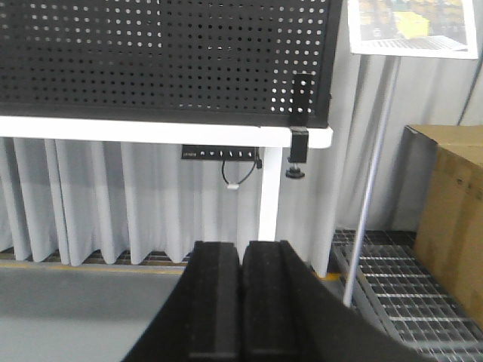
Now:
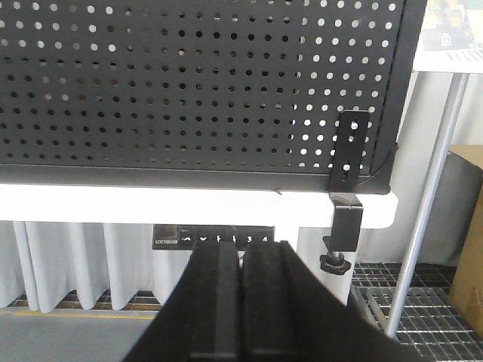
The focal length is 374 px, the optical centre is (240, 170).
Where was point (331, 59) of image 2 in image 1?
[288, 42]
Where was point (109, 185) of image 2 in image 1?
[153, 122]
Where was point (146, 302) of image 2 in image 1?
[158, 260]
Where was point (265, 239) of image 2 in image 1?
[249, 153]
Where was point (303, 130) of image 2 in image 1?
[272, 86]
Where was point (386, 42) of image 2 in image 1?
[319, 31]
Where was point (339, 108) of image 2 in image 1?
[294, 72]
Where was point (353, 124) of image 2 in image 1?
[303, 82]
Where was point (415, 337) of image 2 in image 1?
[382, 280]
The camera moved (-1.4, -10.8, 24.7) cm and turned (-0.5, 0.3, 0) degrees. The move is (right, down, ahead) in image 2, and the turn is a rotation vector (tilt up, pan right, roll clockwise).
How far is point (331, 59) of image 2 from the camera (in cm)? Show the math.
In image 1: (288, 42)
Lens distortion: small
Corrected for the turn = (288, 42) rotated by (0.5, -0.3, 0) degrees = (286, 38)
Parallax in x = 286 - 331 = -45 px
Pixels from centre = 286 - 240 = 46 px
Depth = (focal length × move right - pixels from centre × move ahead) / parallax = (374 × (-1.4) - 46 × 24.7) / (-45) = (-523.6 - 1136.2) / (-45) = -1659.8 / (-45) = 36.9 cm
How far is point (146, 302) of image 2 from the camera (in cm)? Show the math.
In image 1: (158, 260)
Lens distortion: small
Corrected for the turn = (158, 260) rotated by (0.5, -0.3, 0) degrees = (156, 257)
Parallax in y = 257 - 302 = -45 px
Pixels from centre = 257 - 170 = 87 px
Depth = (focal length × move down - pixels from centre × move ahead) / parallax = (374 × (-10.8) - 87 × 24.7) / (-45) = (-4039.2 - 2148.9) / (-45) = -6188.1 / (-45) = 137.5 cm
